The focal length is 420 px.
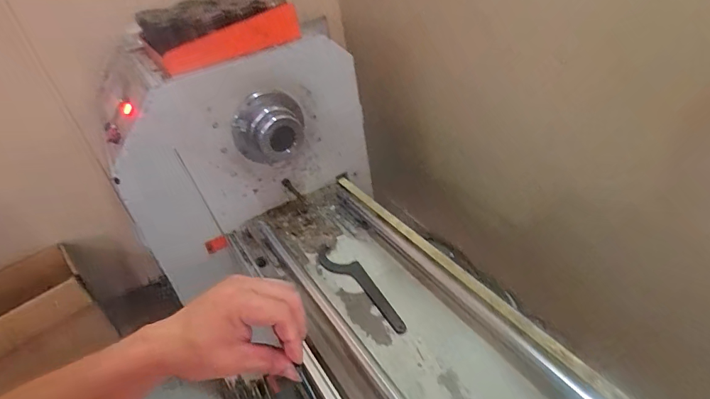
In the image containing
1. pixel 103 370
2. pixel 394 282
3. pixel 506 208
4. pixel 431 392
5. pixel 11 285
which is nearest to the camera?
pixel 103 370

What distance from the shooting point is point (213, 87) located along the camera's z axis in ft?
3.335

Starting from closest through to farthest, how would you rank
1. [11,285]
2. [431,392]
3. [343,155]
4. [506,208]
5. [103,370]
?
[103,370], [431,392], [343,155], [506,208], [11,285]

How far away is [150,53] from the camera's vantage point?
1.205 meters

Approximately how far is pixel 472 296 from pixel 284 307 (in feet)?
2.119

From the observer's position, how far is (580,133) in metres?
1.322

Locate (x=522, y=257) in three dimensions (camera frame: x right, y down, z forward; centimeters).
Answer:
(61.6, 21.3, 155.8)

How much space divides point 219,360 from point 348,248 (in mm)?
748

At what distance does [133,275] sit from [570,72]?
1.983 meters

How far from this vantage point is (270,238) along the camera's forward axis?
3.696 feet

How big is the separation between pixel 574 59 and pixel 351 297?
0.855 m

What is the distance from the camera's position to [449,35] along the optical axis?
63.32 inches

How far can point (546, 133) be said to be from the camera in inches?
53.26

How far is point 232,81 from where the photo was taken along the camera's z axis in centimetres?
103.8

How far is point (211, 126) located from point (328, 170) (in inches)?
14.96

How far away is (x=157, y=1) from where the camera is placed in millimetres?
1264

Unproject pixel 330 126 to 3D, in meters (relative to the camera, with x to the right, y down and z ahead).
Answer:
(-0.070, -0.209, 1.216)

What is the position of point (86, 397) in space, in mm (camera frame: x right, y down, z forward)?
(-210, 155, 330)

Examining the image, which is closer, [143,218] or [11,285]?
[143,218]

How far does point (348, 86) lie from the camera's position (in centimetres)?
115.9

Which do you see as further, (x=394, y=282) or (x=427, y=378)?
(x=394, y=282)

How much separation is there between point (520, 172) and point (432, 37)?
600mm
